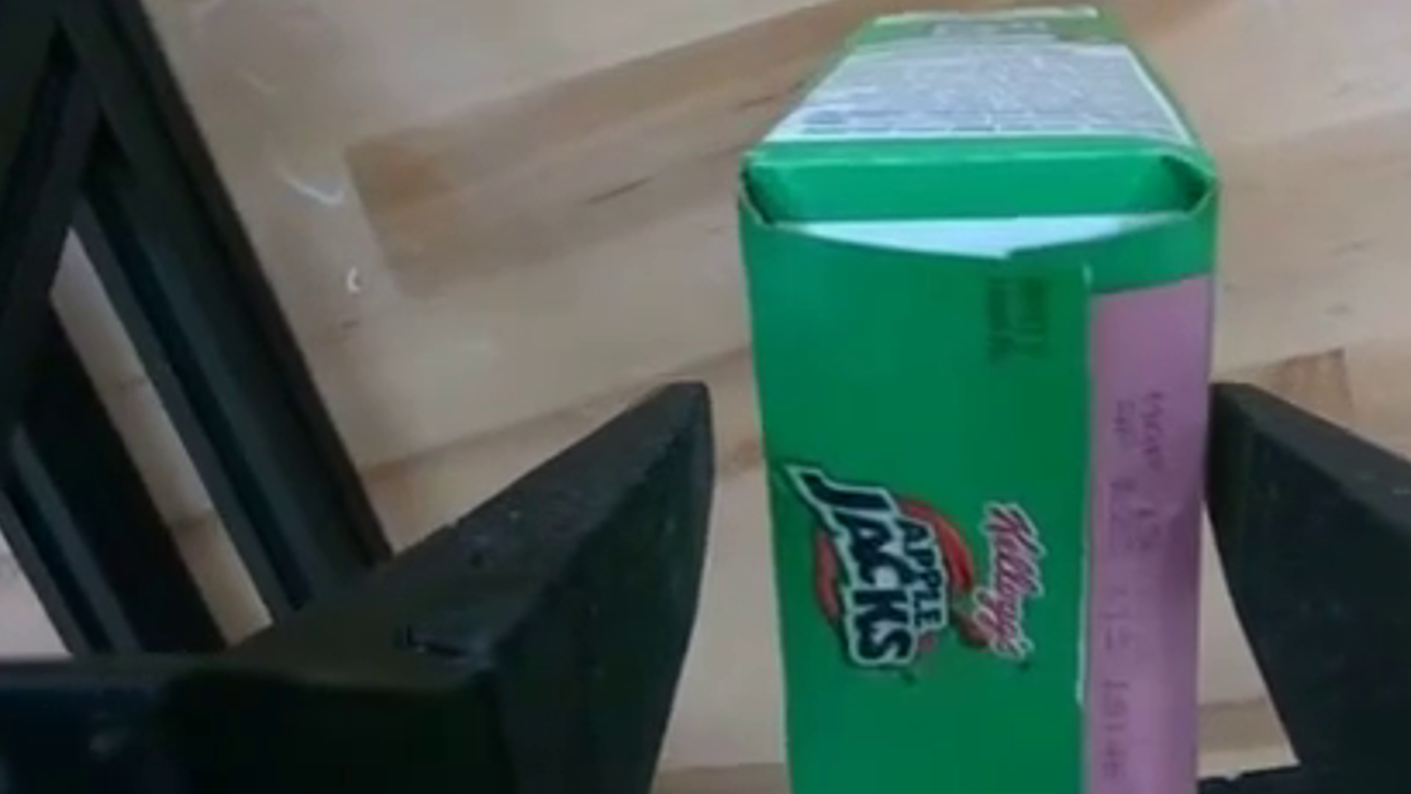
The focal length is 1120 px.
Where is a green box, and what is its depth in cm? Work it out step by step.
Location: (981, 177)
Opposite edges: (764, 426), (1205, 426)
Size in the image = 1205 - 764 = 441 px
True size ≈ 3.8 cm
Distance from the camera = focal length · true size / size in the image = 1120 · 3.8 / 441 = 9.7 cm
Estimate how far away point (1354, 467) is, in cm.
8.5
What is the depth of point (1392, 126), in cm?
20.3
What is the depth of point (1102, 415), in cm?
9.3
